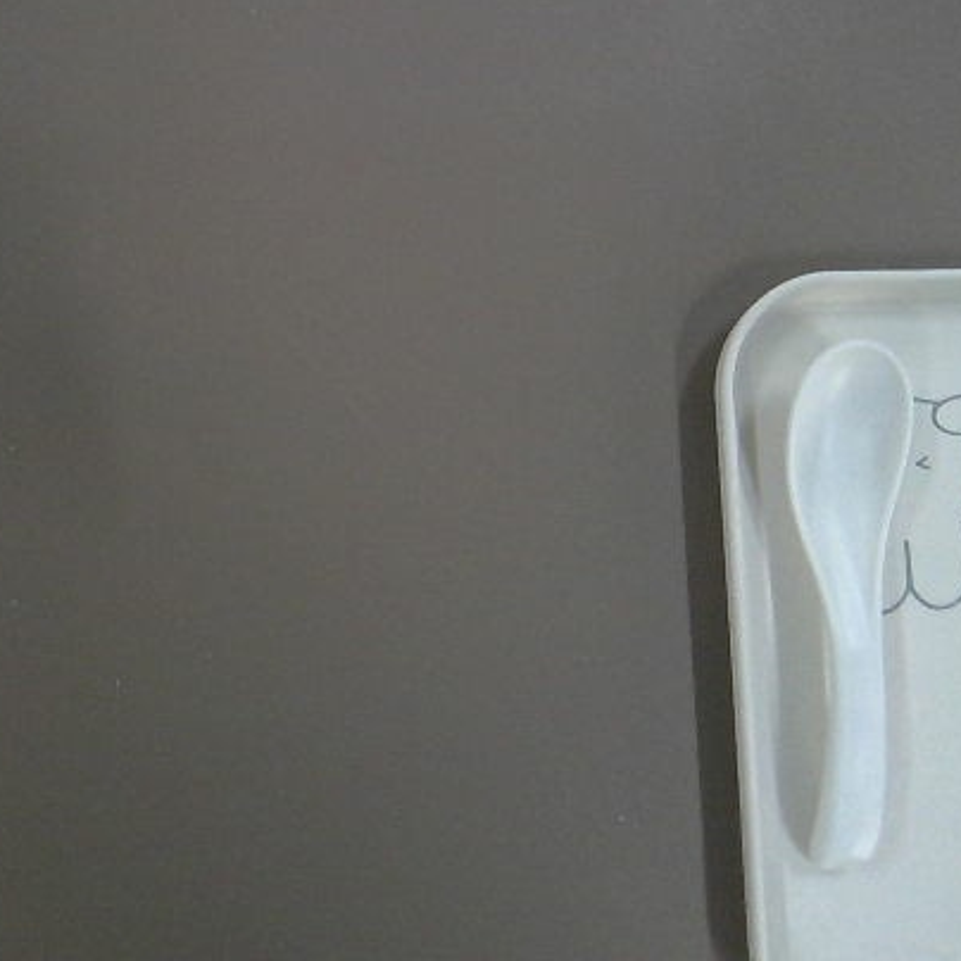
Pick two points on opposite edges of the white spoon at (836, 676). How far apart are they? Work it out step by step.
Actual span ≈ 14.5 cm
Edge pixels: (827, 866), (854, 341)
Span in pixels = sqrt((854 - 827)^2 + (866 - 341)^2) = 526 px
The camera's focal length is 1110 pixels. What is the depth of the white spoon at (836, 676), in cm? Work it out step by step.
Depth = focal length * actual span / span in pixels = 1110 * 14.5 / 526 = 30.6 cm
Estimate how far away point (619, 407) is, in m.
0.32
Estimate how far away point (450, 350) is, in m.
0.32
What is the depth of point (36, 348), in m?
0.30
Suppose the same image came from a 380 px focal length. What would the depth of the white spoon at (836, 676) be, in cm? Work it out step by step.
Depth = focal length * actual span / span in pixels = 380 * 14.5 / 526 = 10.5 cm
